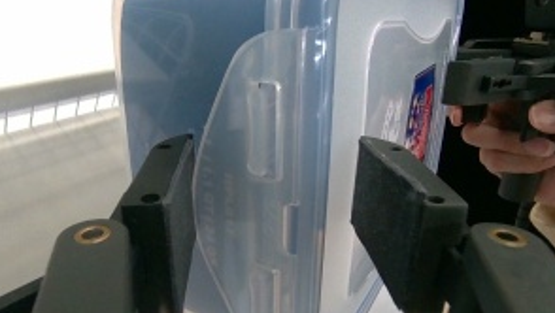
the box seen at (301,95) depth estimate - 10 centimeters
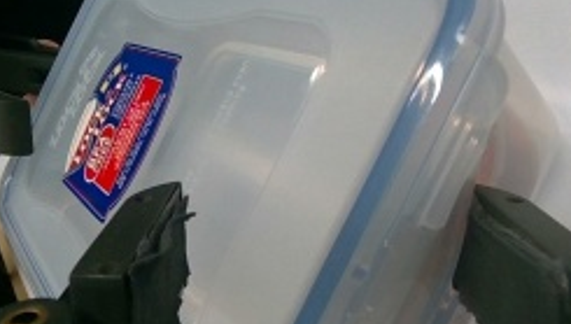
pixel (555,71) depth estimate - 14 centimeters
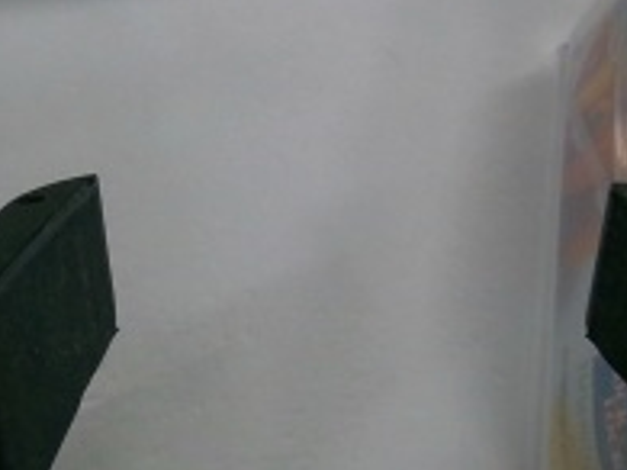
pixel (226,178) depth estimate - 17 centimeters
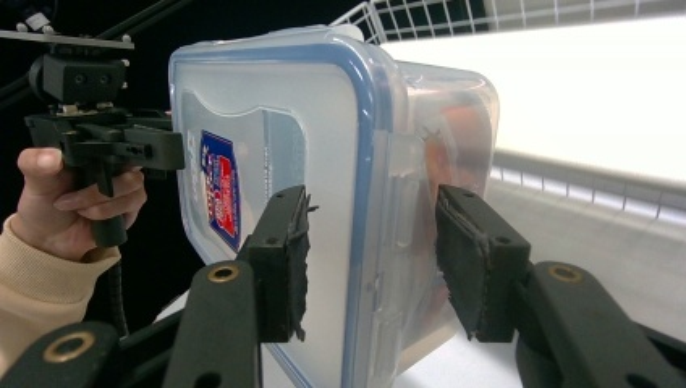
the box seen at (324,122) depth estimate - 10 centimeters
